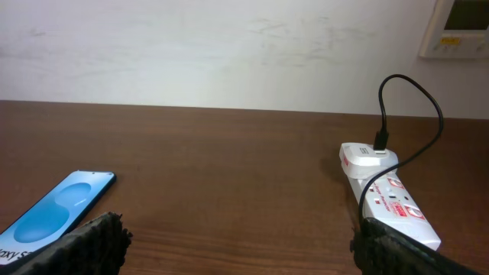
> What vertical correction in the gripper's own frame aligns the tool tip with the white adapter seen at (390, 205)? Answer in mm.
You'd move 131mm down.
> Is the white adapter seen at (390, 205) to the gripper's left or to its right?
That's right.
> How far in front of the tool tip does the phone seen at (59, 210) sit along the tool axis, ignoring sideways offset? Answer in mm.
174mm along the approach axis.
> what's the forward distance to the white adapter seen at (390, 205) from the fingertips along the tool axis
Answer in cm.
Around 17cm to go.
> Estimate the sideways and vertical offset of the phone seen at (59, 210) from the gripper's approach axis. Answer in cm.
Move the gripper 24cm left and 15cm down.
